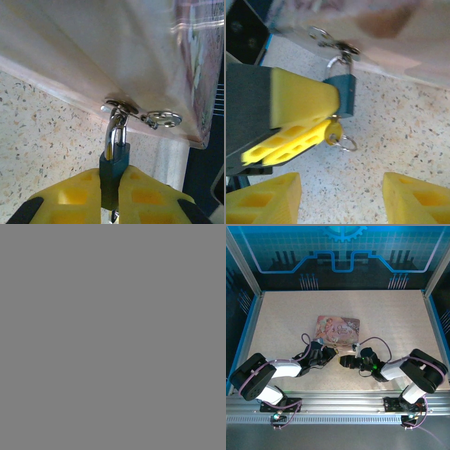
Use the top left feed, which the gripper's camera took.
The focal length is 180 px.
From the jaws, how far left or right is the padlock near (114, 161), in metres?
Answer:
0.002 m right
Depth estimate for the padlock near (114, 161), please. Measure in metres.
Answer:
0.081 m
